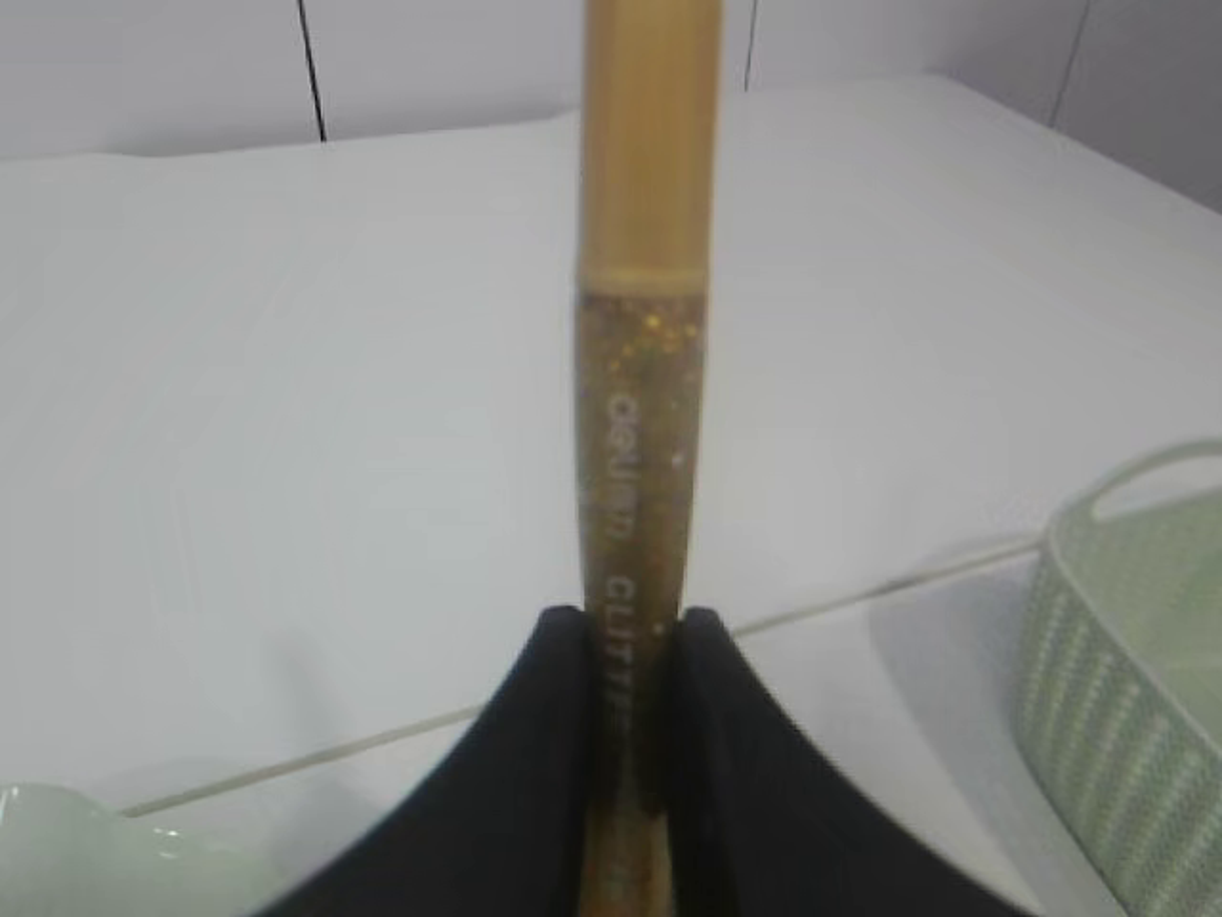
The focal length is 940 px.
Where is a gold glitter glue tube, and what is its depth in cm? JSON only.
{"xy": [652, 48], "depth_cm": 8.8}
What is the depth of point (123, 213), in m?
0.663
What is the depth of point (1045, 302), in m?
0.613
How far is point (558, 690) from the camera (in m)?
0.095
